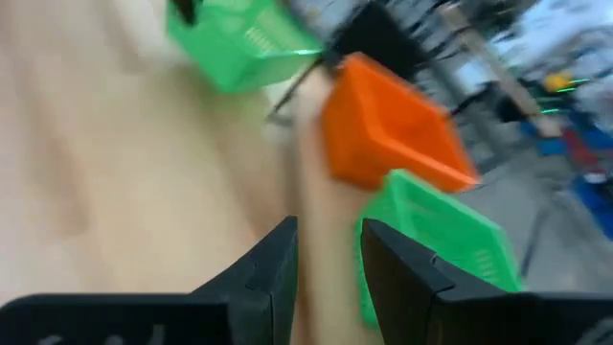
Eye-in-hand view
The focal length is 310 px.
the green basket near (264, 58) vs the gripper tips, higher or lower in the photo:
Higher
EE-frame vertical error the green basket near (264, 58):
Up by 5 centimeters
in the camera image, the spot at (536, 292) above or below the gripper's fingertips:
Below
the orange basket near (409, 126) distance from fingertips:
30 centimeters
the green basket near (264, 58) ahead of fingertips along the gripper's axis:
22 centimeters
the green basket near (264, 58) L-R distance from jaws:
Left by 5 centimeters
